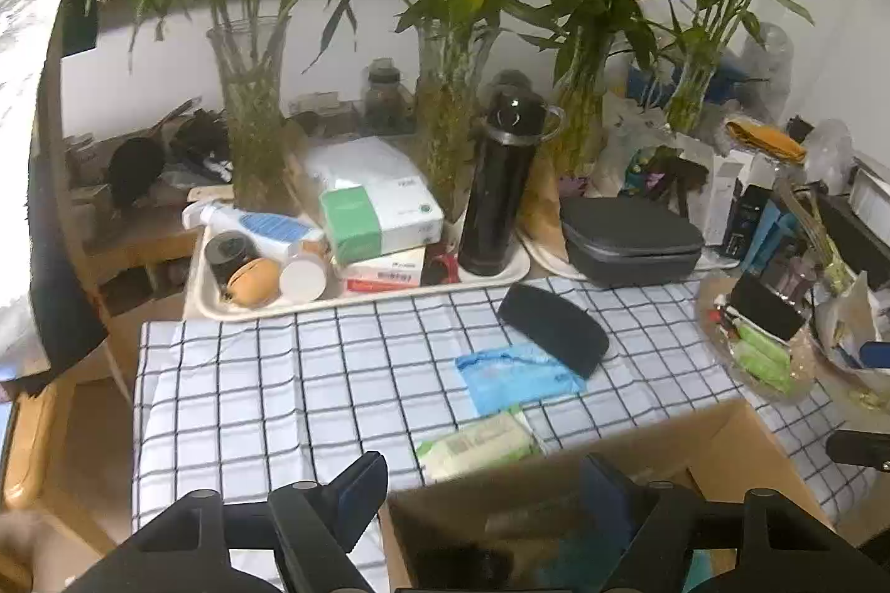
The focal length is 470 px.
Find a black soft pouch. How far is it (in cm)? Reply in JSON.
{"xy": [552, 329], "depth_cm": 50.8}
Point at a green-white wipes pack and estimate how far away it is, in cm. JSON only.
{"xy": [477, 445], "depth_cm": 40.9}
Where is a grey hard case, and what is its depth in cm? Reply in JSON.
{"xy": [630, 238], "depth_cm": 58.1}
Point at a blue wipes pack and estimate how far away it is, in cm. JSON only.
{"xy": [517, 376], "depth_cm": 47.9}
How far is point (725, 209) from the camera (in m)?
0.69
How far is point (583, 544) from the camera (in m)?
0.31
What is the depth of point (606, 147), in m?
0.77
